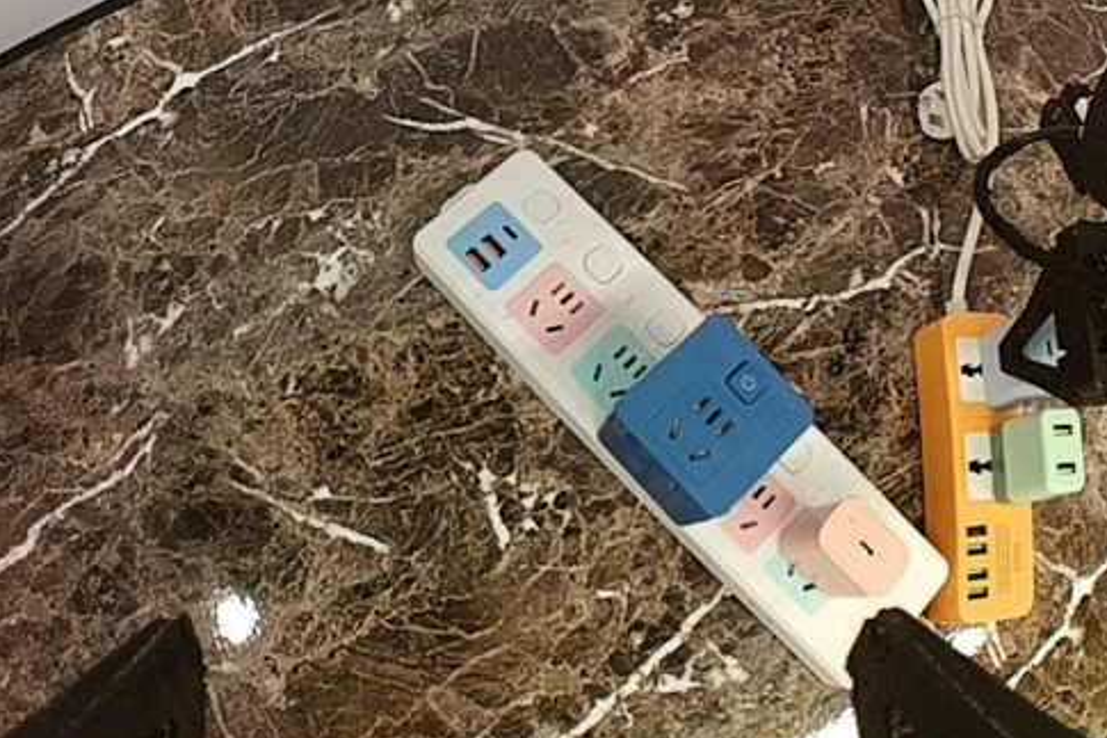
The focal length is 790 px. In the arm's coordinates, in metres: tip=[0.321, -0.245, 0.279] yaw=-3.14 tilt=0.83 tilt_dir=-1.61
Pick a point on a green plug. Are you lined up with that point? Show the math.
Green plug: pixel (1037, 460)
Going straight down, the gripper lands at: (511, 604)
Offset right in the image ≈ 0.237 m
Offset up in the image ≈ 0.043 m
Image right, in the arm's axes = (cos(yaw), sin(yaw)) = (cos(-3.14), sin(-3.14)) = (-1.000, -0.002)
Image up, in the arm's axes = (-sin(yaw), cos(yaw)) = (0.002, -1.000)
Move = offset right · image right + offset up · image up = 0.237 · (-1.000, -0.002) + 0.043 · (0.002, -1.000) = (-0.237, -0.043) m
Target = tip + move = (0.321, -0.245) + (-0.237, -0.043) = (0.084, -0.288) m
Distance to move = √((-0.237)² + (-0.043)²) = 0.241 m
Lined up (within 0.02 m)? 0.241 ≥ 0.02, so no
